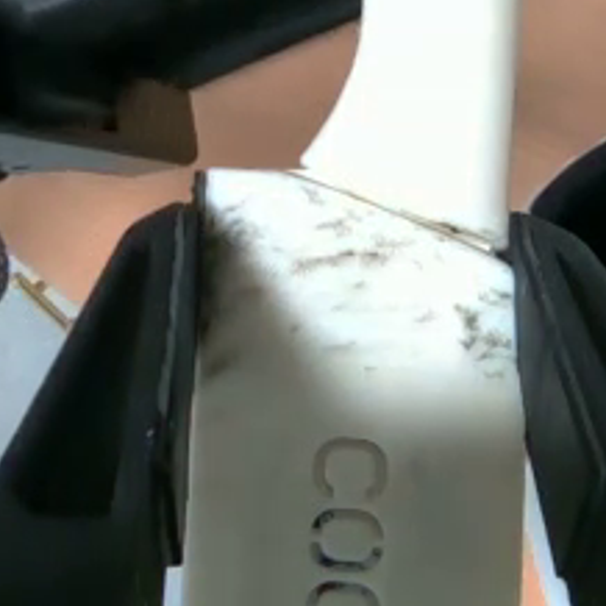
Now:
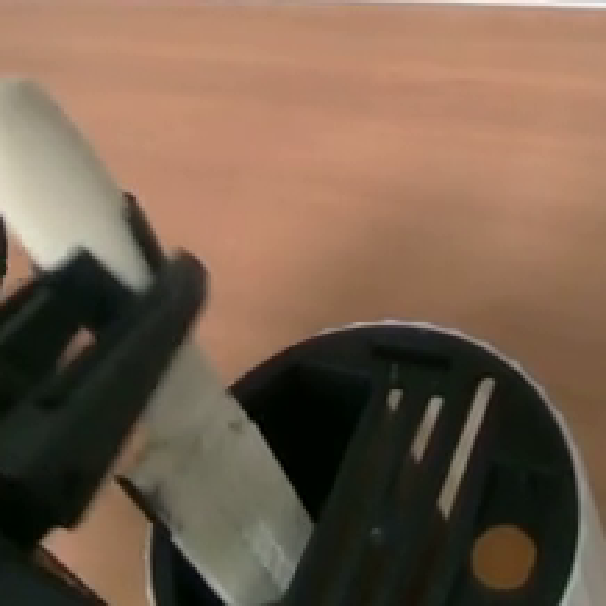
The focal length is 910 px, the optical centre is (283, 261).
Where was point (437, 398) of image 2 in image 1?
out of view
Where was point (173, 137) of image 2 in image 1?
out of view
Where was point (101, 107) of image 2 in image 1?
out of view
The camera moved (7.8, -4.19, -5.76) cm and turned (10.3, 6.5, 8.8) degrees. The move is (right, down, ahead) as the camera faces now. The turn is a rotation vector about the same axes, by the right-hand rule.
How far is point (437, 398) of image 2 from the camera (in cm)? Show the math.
In image 1: out of view, so can't triangulate
Estimated depth ≈ 31.2 cm
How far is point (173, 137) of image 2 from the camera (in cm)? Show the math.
In image 1: out of view, so can't triangulate
Estimated depth ≈ 84.3 cm
